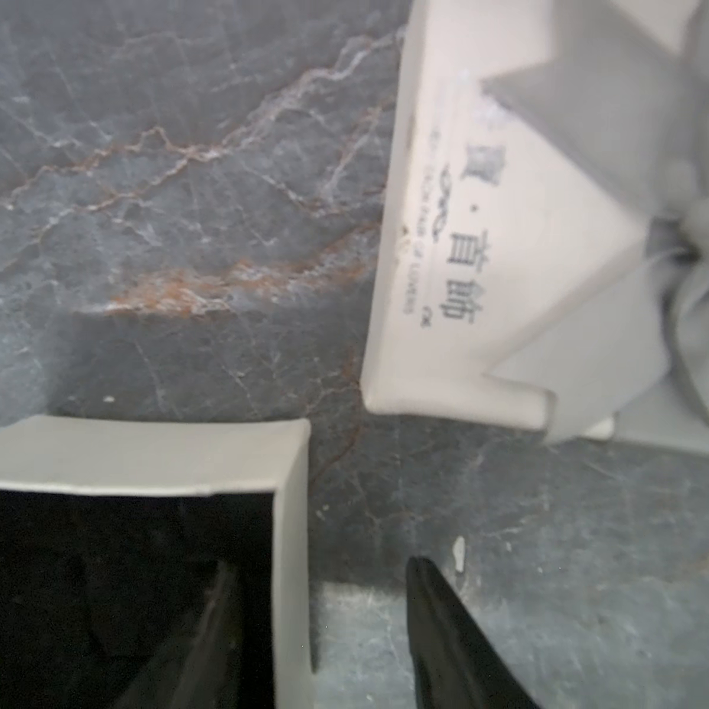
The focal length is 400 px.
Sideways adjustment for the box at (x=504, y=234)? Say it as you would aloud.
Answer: thirty millimetres right
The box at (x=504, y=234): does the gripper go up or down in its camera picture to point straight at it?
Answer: up
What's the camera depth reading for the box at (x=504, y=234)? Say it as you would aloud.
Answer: sixty-eight millimetres
